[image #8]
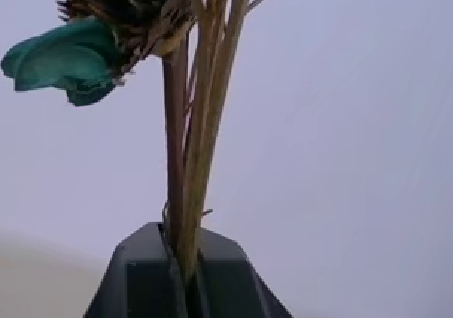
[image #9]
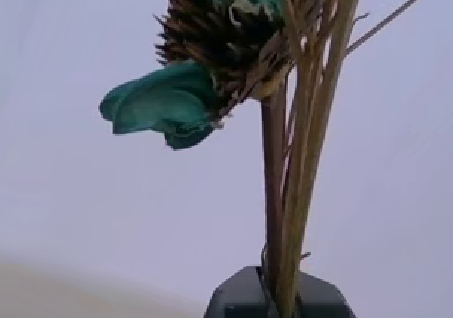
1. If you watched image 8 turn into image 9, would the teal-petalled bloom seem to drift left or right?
right
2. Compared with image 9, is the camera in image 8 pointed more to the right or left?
right
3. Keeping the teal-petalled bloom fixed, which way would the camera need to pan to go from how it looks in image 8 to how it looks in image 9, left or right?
left
